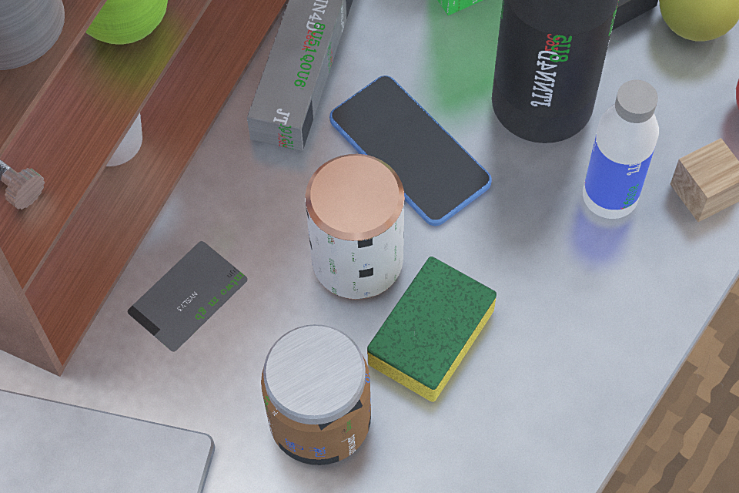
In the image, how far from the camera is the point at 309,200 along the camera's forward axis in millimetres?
1079

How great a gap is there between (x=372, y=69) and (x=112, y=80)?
264 millimetres

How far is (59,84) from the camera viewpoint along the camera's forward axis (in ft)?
3.56

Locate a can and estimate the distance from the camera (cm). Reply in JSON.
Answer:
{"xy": [356, 225], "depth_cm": 106.8}

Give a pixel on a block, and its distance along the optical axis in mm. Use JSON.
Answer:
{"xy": [707, 179], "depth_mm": 1161}

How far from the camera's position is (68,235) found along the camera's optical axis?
3.885 feet

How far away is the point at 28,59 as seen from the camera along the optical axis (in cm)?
92.4

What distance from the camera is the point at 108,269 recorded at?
1.17 m

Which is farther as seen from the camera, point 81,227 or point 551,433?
point 81,227

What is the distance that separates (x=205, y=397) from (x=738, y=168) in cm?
46.2

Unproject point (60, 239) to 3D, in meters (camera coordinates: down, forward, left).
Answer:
(-0.006, 1.183, 0.252)

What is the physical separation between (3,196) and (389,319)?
0.992 ft

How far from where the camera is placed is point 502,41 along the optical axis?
115.1 centimetres

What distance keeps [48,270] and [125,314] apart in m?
0.07

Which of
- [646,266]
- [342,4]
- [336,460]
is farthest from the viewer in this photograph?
[342,4]

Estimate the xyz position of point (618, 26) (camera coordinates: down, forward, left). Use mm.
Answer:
(-194, 1278, -219)

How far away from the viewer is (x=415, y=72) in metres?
1.26

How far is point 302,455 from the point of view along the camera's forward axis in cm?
107.9

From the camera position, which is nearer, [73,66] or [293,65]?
[73,66]
